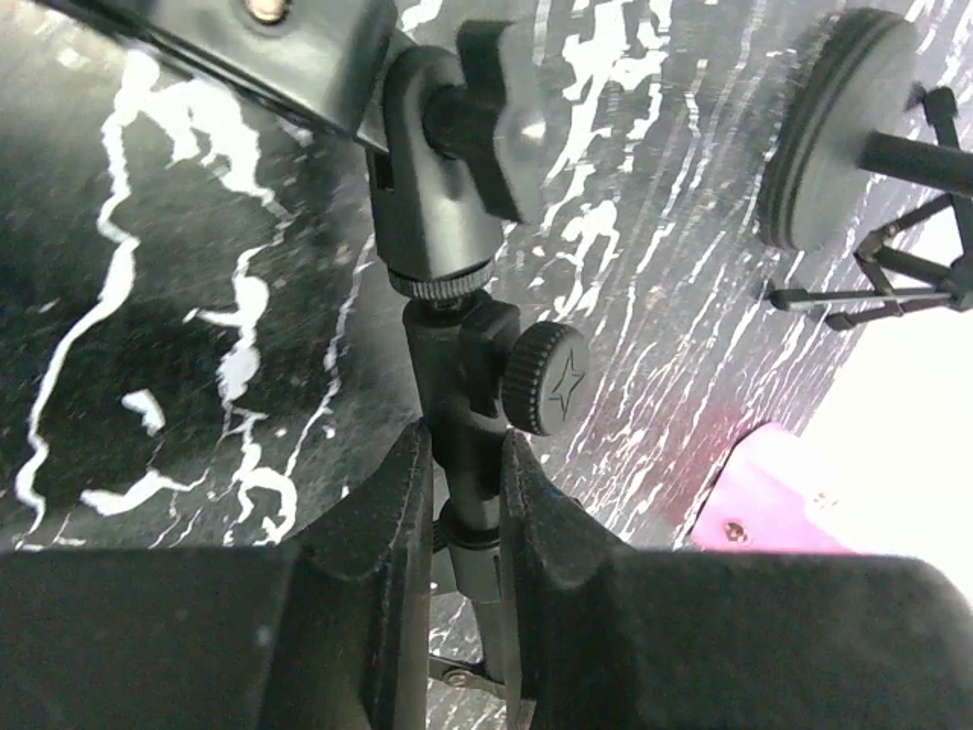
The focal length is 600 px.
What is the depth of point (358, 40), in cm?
8.2
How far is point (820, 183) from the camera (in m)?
0.271
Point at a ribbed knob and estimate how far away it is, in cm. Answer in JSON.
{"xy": [545, 373], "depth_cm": 11.1}
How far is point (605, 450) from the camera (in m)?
0.294
